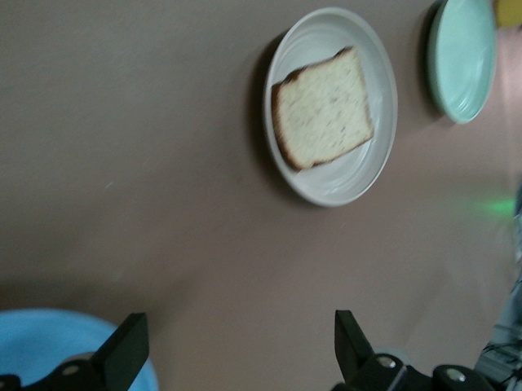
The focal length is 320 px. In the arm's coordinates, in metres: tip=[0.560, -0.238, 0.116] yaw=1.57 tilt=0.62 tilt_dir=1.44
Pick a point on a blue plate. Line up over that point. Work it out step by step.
Blue plate: at (38, 338)
Spot straight below the gripper: (163, 252)
Gap right in the image: about -0.092 m
Gap up in the image: about -0.037 m
Image right, in the arm's axes = (cos(yaw), sin(yaw)) = (cos(1.57), sin(1.57)) = (0.001, 1.000)
Image up, in the arm's axes = (-sin(yaw), cos(yaw)) = (-1.000, 0.001)
Move = gap right * image right + gap up * image up = -0.092 * (0.001, 1.000) + (-0.037) * (-1.000, 0.001) = (0.037, -0.092) m
Target = tip + move = (0.560, -0.238) + (0.037, -0.092) = (0.597, -0.330) m
Length of the move = sqrt(0.037^2 + (-0.092)^2) = 0.099 m
Lined up before the move (within 0.02 m)? 0.099 >= 0.02, so no
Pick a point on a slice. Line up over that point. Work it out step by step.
Slice: at (321, 120)
Spot straight below the gripper: (163, 252)
Gap right in the image: about 0.176 m
Gap up in the image: about 0.115 m
Image right, in the arm's axes = (cos(yaw), sin(yaw)) = (cos(1.57), sin(1.57)) = (0.001, 1.000)
Image up, in the arm's axes = (-sin(yaw), cos(yaw)) = (-1.000, 0.001)
Move = gap right * image right + gap up * image up = 0.176 * (0.001, 1.000) + 0.115 * (-1.000, 0.001) = (-0.115, 0.176) m
Target = tip + move = (0.560, -0.238) + (-0.115, 0.176) = (0.445, -0.062) m
Length of the move = sqrt((-0.115)^2 + 0.176^2) = 0.210 m
Lined up before the move (within 0.02 m)? 0.210 >= 0.02, so no
